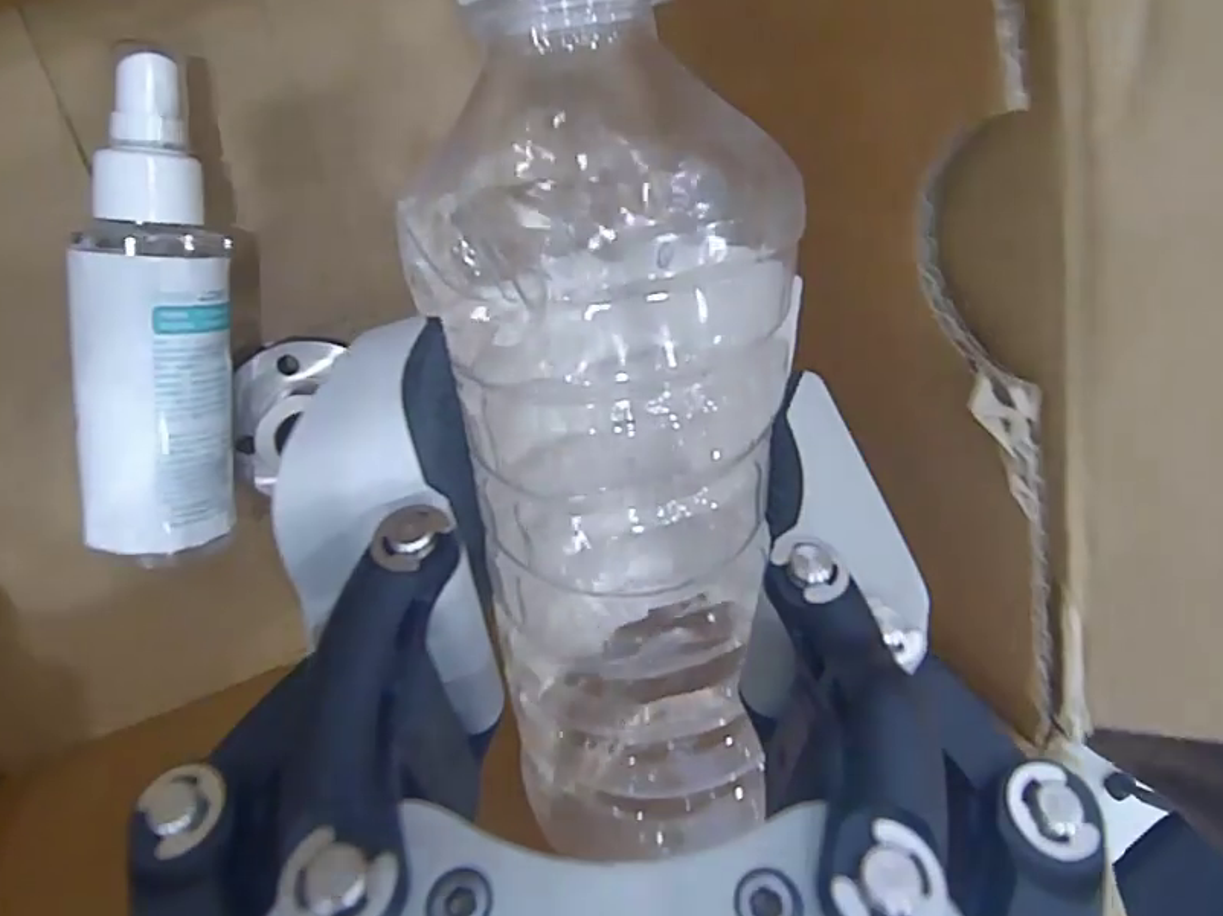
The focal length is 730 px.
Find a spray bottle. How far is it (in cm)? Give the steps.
Position in the image: (151, 342)
Opposite edges: (150, 49), (150, 560)
Apparent size = 560 − 49 = 511 px
Real size ≈ 13.7 cm
Depth = focal length × real size ÷ apparent size = 730 × 13.7 ÷ 511 = 19.6 cm
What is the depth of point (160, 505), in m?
0.20
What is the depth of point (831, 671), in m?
0.08
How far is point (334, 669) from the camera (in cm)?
7.8
